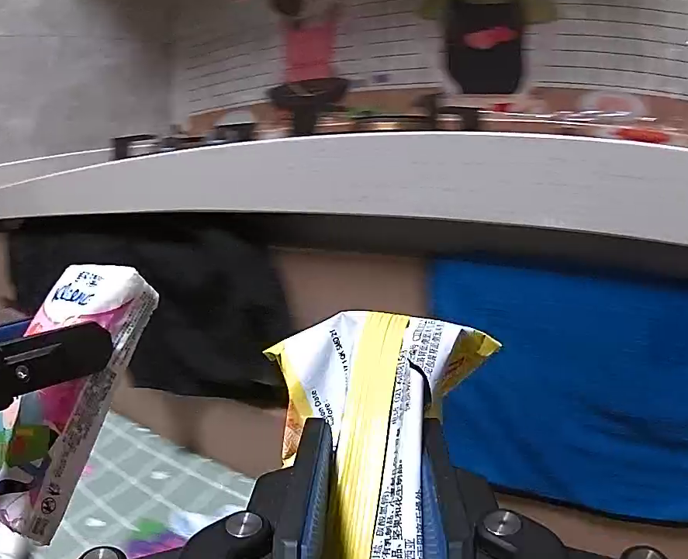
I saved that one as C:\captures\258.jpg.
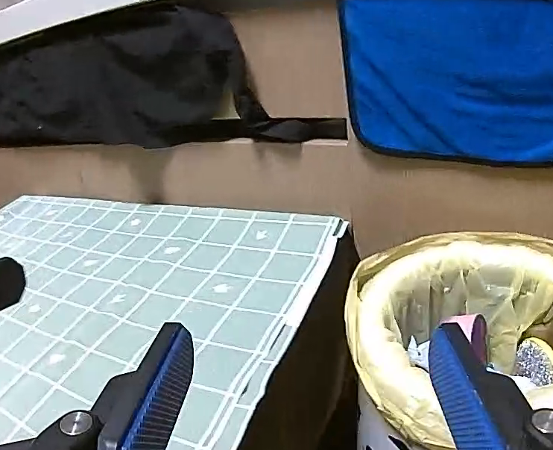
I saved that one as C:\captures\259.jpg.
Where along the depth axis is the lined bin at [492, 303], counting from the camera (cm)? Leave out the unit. 42.8
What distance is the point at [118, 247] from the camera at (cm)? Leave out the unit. 55.4
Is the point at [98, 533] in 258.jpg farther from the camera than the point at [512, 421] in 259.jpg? Yes.
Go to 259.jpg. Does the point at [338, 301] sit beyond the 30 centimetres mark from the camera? Yes.
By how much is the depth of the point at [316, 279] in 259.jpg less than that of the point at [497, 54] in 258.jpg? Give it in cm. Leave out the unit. 31.8
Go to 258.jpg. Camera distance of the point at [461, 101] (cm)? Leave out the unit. 82.1
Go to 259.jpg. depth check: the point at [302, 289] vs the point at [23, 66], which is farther point at [23, 66]
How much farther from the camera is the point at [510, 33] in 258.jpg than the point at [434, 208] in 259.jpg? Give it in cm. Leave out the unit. 24.5
